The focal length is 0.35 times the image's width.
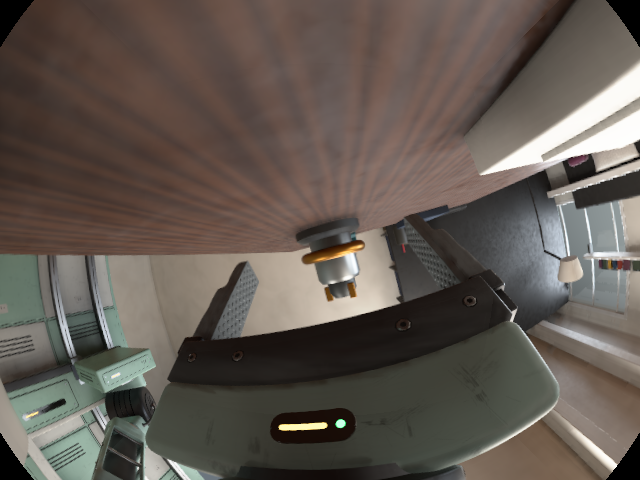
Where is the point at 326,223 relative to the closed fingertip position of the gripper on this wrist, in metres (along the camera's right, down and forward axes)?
(0.007, -0.037, 0.238)

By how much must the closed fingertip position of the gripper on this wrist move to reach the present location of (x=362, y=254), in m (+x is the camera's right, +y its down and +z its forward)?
(0.512, 0.168, 2.548)

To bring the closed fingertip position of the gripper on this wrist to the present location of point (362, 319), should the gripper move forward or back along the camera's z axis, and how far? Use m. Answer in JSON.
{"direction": "back", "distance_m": 0.091}

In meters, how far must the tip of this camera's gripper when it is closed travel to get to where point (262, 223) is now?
0.154

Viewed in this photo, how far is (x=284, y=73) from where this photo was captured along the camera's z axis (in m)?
0.061

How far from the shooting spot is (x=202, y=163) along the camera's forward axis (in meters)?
0.101

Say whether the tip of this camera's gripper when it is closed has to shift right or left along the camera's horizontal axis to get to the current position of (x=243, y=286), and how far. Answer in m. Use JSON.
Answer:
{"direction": "left", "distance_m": 0.054}

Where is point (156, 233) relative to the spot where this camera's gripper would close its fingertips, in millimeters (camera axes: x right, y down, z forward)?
(-165, -14, 28)

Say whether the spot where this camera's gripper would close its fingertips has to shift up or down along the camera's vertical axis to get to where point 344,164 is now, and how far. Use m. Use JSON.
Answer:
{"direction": "up", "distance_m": 0.064}

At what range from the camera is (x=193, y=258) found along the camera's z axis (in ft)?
9.992

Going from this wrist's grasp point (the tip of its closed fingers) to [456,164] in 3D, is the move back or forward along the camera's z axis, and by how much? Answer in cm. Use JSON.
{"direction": "forward", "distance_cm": 6.9}

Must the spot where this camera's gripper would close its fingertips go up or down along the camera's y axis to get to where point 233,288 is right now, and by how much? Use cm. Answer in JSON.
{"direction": "down", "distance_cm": 2.1}

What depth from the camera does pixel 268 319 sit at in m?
2.834

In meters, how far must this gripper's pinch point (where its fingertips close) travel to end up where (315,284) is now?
2.671

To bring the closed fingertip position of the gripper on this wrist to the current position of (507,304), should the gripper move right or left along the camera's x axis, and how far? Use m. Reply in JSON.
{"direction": "right", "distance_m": 0.060}

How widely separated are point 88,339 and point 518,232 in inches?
134.17

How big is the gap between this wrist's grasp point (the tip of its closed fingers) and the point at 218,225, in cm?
13.9

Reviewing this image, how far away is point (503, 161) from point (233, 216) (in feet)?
0.765

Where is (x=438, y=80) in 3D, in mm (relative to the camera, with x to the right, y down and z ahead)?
(54, -72, 74)

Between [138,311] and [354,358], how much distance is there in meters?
4.043
